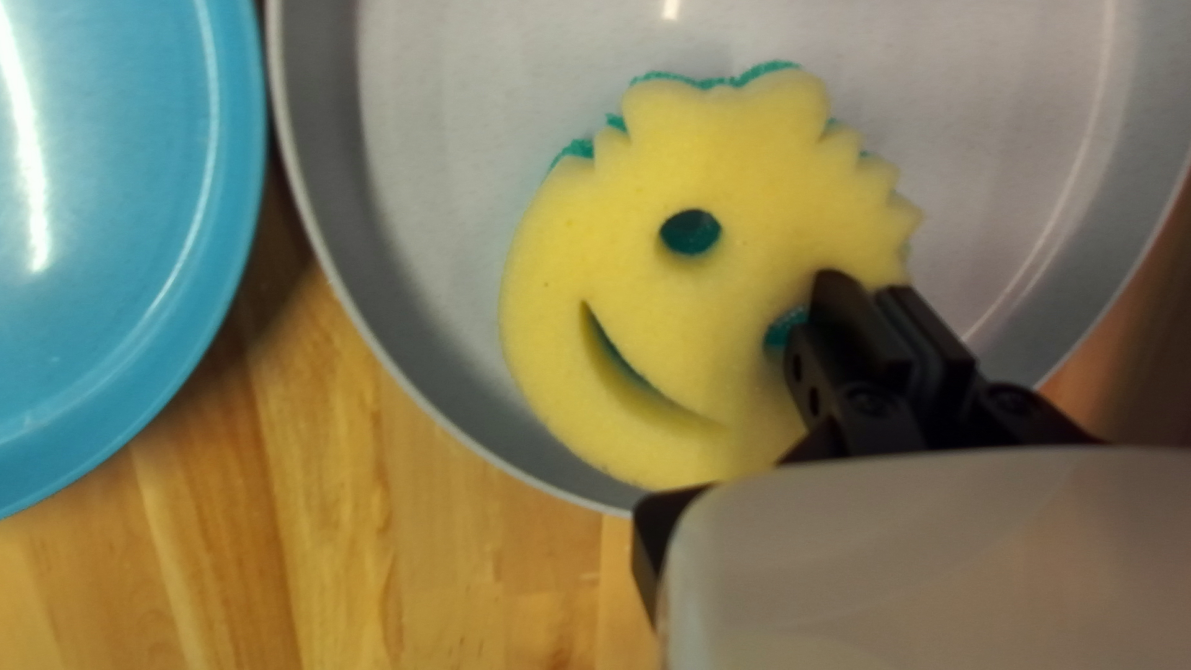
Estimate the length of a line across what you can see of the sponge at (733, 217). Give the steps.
True size: about 10.2 cm
Edge pixels: (575, 454), (823, 84)
Size in pixels = sqrt((823 - 575)^2 + (454 - 84)^2) = 445 px
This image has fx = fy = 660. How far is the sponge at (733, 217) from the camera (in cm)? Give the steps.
Distance = focal length * true size / size in pixels = 660 * 10.2 / 445 = 15.1 cm
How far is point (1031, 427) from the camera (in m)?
0.10
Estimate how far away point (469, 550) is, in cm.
22.5
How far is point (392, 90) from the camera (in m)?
0.17
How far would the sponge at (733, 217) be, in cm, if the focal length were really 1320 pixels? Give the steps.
Distance = focal length * true size / size in pixels = 1320 * 10.2 / 445 = 30.3 cm
